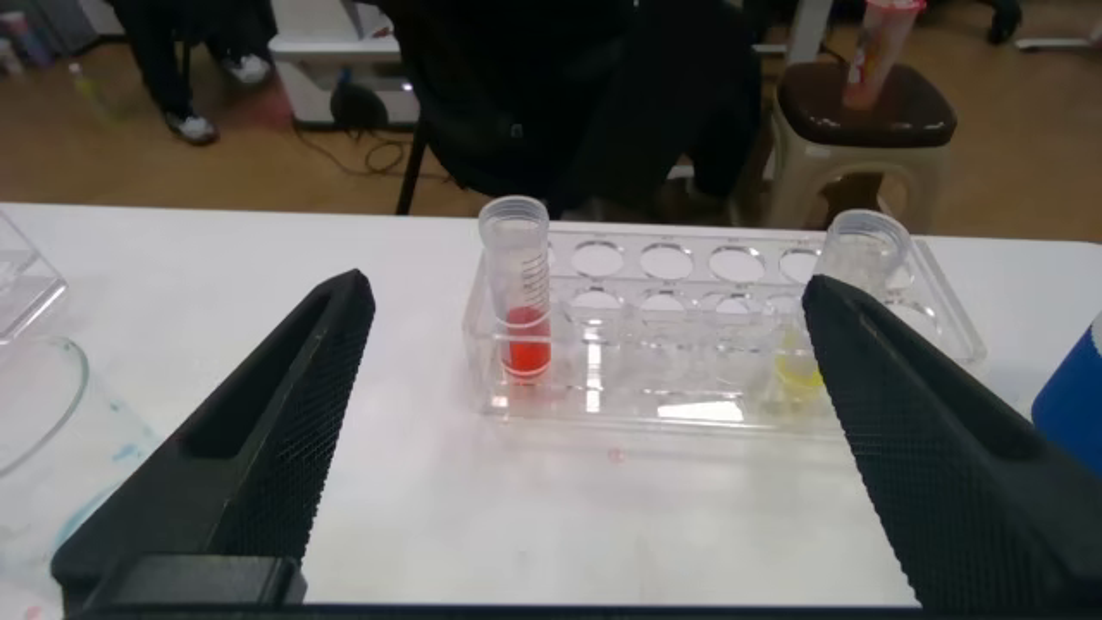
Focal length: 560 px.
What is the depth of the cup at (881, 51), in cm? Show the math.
Physical span: about 7.2 cm
Edge pixels: (857, 39), (896, 59)
Span in pixels = sqrt((896 - 857)^2 + (59 - 39)^2) = 44 px
Distance from the camera = focal length * physical span / span in pixels = 560 * 7.2 / 44 = 91.6 cm
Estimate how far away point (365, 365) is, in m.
0.346
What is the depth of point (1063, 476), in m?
0.078
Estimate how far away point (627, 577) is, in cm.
25.5
